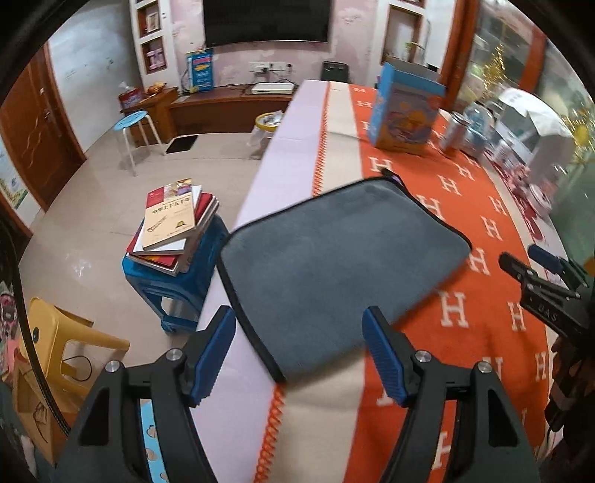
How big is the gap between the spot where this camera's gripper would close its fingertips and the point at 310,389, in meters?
0.10

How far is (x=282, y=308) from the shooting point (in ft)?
0.69

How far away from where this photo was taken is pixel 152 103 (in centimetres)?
140.3

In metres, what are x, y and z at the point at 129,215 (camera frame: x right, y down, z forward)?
(-1.169, -0.256, 1.283)

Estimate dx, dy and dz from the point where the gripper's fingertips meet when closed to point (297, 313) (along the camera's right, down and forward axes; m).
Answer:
(0.001, 0.022, 0.076)

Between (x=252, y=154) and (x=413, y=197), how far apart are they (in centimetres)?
157.3

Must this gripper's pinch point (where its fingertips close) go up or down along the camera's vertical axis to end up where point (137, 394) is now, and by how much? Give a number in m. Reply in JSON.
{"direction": "down", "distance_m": 0.018}

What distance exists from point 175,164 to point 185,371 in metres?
1.94

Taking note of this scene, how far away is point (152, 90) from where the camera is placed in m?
1.44

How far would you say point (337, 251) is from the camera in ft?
0.83

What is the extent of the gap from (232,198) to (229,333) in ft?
4.45

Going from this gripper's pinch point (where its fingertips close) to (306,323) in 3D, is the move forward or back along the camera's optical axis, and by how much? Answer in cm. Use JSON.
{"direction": "forward", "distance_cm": 6.9}

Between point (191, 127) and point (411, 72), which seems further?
point (191, 127)

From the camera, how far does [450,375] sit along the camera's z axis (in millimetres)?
63

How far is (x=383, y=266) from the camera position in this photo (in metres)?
0.24

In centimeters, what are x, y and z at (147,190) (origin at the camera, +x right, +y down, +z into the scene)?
(-111.7, -45.8, 141.5)

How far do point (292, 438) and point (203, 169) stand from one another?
171.8 centimetres

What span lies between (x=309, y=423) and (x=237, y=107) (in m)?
2.05

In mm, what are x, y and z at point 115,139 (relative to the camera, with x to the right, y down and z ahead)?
(-2225, -1381, 1907)

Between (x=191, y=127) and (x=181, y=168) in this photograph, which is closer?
(x=181, y=168)

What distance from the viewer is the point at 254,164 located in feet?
5.11

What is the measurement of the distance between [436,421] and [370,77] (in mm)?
2170

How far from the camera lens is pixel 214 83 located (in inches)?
67.09

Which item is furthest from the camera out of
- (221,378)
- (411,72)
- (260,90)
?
(260,90)

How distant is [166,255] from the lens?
1.619 ft

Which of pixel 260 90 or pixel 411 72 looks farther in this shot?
pixel 260 90

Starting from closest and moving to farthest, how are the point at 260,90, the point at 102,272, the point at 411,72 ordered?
1. the point at 411,72
2. the point at 102,272
3. the point at 260,90
